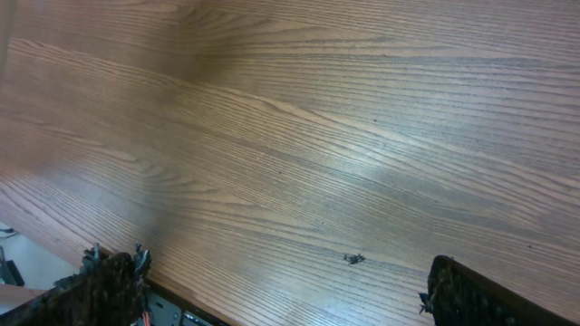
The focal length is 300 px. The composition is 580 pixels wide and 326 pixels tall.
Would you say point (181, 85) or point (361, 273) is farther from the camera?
point (181, 85)

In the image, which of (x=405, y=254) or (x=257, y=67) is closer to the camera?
(x=405, y=254)

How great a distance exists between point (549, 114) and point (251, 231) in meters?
0.416

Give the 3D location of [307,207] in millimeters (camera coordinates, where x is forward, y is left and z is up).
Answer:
(435, -29, -68)

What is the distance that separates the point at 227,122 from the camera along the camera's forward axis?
0.482 meters

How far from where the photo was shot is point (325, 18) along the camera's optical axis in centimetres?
42.6

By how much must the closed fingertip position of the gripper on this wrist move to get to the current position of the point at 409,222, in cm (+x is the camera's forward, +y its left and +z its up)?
(29.2, -16.0, -4.6)

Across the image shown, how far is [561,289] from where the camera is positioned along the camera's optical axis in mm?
332

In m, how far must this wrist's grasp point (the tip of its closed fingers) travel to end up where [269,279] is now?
0.392

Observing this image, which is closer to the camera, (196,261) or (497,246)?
(497,246)

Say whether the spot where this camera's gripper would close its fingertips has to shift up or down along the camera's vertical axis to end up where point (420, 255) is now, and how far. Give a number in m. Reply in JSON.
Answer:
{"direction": "down", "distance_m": 0.088}

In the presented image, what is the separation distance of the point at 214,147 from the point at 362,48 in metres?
0.275

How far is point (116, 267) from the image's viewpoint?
0.081 meters

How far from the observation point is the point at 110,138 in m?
0.573

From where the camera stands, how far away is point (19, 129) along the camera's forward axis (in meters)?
0.674

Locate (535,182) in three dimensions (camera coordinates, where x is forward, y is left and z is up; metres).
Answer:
(0.340, -0.289, -0.025)

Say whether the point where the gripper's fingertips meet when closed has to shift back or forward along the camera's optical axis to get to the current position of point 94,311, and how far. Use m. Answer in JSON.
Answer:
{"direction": "back", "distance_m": 0.023}

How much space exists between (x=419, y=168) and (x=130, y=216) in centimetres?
51.0

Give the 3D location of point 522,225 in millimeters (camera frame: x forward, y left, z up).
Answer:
(344, -277, -75)

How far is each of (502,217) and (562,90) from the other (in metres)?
0.160

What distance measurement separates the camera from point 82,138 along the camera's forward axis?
60.2cm

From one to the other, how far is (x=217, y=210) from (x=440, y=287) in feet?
1.428

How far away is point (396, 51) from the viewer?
0.393m

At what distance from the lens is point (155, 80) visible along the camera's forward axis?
1.753 ft

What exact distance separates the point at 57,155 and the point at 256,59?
49.7 cm

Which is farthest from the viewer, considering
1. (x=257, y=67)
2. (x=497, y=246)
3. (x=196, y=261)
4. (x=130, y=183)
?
(x=130, y=183)

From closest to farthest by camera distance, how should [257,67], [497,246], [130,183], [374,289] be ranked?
[497,246] < [374,289] < [257,67] < [130,183]
